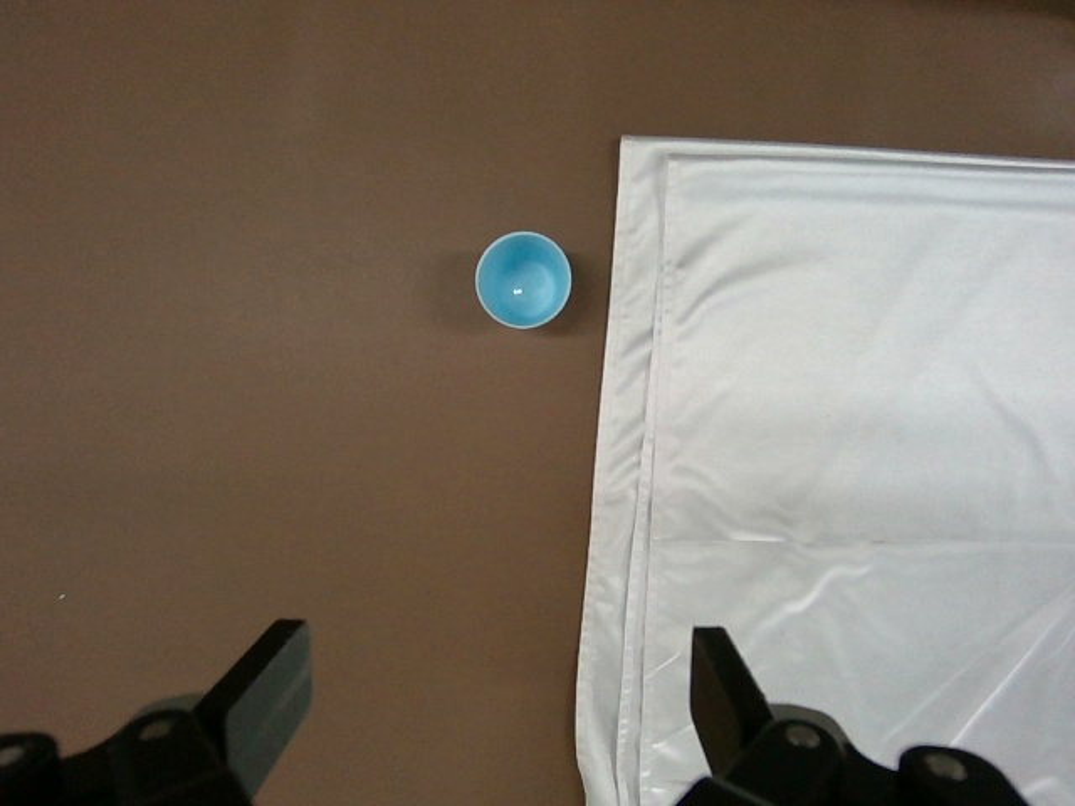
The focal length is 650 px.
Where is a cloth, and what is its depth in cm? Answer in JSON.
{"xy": [833, 474], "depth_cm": 61.2}
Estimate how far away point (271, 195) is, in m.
0.599
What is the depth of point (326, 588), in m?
0.630
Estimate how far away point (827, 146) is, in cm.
58.5
